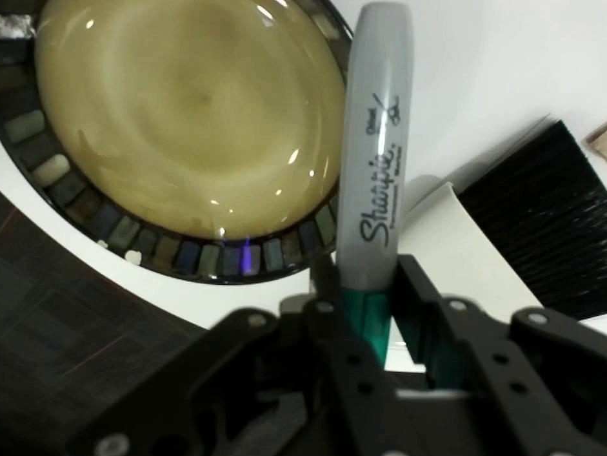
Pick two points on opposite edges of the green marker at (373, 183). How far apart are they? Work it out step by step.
True span ≈ 2.0 cm
Edge pixels: (339, 181), (403, 185)
Span in pixels = sqrt((403 - 339)^2 + (185 - 181)^2) = 64 px
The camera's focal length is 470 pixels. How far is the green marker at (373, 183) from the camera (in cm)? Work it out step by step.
Distance = focal length * true span / span in pixels = 470 * 2.0 / 64 = 14.7 cm
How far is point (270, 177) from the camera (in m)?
0.289
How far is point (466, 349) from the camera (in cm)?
10.1
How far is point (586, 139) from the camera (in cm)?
25.3
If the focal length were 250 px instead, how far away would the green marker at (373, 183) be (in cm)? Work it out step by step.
Distance = focal length * true span / span in pixels = 250 * 2.0 / 64 = 7.8 cm
